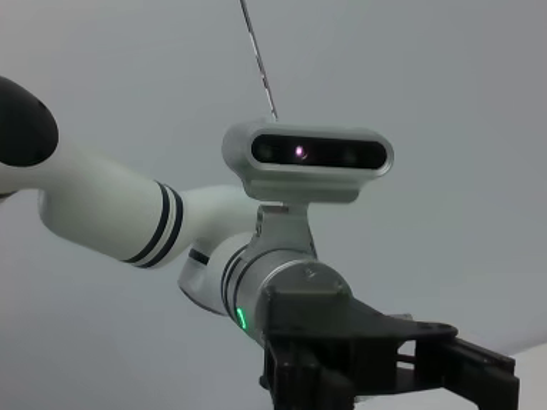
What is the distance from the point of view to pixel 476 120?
0.91 meters

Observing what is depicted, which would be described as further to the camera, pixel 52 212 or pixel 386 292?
pixel 386 292

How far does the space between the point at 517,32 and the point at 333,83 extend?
202mm

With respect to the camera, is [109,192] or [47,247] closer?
[109,192]

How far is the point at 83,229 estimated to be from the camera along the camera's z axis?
53.2 cm

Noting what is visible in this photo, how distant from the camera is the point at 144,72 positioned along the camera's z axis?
2.844 ft

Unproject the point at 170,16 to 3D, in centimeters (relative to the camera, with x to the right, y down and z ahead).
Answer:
(-10.3, -18.9, 86.3)

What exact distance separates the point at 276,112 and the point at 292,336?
0.48m

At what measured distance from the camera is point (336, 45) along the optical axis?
881 mm

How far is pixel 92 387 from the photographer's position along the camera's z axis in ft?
2.96

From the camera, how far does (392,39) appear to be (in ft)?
2.91

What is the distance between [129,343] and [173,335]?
4.6 cm

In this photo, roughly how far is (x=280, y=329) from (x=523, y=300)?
56.9cm

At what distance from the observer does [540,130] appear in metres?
0.91

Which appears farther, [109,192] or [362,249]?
[362,249]

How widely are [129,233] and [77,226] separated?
31 millimetres

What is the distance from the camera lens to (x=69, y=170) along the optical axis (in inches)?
20.00

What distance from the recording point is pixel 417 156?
904 millimetres

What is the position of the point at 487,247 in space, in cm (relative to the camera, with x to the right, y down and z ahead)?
(22.9, 4.6, 92.4)

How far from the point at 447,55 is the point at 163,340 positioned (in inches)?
16.47

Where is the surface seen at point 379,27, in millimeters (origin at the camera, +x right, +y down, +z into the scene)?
(109, -183, 883)
